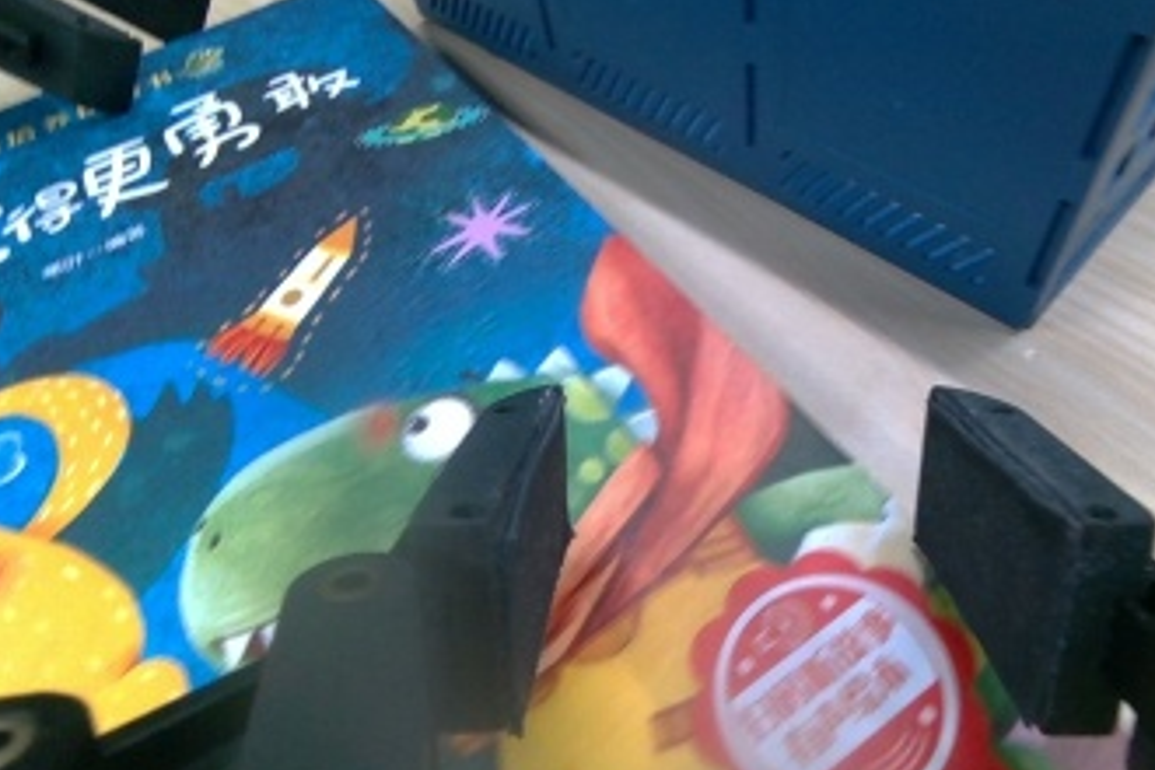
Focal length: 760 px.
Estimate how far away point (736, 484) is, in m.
0.116
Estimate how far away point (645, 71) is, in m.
0.218
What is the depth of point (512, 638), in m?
0.073
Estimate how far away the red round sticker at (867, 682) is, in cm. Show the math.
Physical size ≈ 3.3 cm
Edge pixels: (698, 682), (974, 682)
Apparent size = 974 - 698 = 276 px
Depth = focal length * physical size / apparent size = 760 * 3.3 / 276 = 9.1 cm
